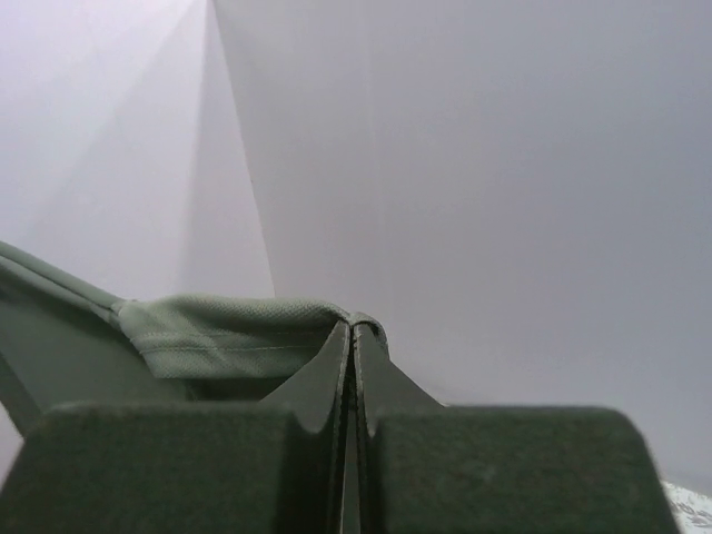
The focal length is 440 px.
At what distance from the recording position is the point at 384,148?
89.5 cm

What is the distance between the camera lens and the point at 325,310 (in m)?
0.153

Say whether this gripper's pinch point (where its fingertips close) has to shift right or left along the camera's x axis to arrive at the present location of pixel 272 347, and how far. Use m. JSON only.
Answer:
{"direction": "left", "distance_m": 0.032}

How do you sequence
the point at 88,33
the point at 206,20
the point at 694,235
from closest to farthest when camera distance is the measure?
the point at 694,235, the point at 88,33, the point at 206,20

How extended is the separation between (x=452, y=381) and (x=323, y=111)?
672mm

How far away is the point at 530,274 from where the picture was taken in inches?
31.86

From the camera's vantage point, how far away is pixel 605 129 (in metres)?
0.648

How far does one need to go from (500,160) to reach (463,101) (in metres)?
0.121

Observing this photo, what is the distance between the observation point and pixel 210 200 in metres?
1.056

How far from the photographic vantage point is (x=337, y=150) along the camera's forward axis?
965 millimetres

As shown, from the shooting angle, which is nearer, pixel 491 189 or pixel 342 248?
pixel 491 189

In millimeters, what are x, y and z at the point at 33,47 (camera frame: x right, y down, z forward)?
(-529, -368, 709)

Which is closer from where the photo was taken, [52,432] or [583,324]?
[52,432]

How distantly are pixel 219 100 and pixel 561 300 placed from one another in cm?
87.3

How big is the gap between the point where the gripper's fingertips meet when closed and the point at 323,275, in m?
0.994

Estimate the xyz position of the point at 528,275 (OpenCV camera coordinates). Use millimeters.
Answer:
(321, 6, 812)

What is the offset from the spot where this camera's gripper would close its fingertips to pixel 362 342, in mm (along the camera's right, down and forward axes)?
(3, 0, -31)

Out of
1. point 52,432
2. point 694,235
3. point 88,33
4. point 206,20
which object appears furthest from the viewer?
point 206,20

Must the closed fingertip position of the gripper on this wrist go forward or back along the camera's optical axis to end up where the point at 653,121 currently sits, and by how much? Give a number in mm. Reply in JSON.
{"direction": "forward", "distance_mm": 459}

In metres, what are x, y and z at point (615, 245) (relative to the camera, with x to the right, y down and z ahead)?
(0.421, -0.043, 0.704)

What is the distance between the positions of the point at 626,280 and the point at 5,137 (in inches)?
40.91

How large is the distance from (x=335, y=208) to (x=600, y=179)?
0.558m

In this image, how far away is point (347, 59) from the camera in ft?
2.827

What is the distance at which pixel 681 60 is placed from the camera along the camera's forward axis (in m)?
0.563

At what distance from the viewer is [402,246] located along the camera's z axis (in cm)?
96.1

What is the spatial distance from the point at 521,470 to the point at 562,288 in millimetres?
835

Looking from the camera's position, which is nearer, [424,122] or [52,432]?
[52,432]
